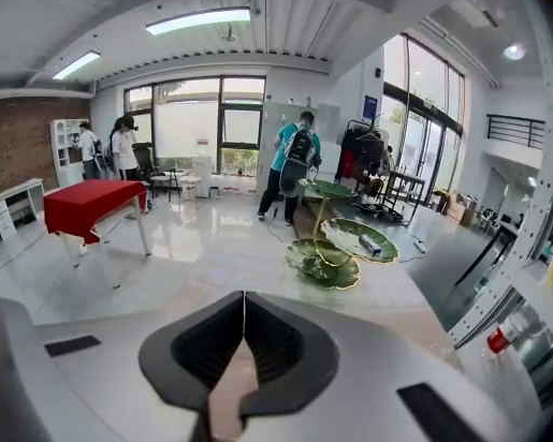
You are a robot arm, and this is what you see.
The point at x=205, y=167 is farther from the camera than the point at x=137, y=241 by 4.3ft.
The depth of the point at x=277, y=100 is 8.6ft.
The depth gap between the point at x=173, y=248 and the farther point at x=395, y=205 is 5.4ft.
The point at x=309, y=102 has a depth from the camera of 7.8ft.
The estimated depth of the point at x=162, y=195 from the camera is 9.4ft.
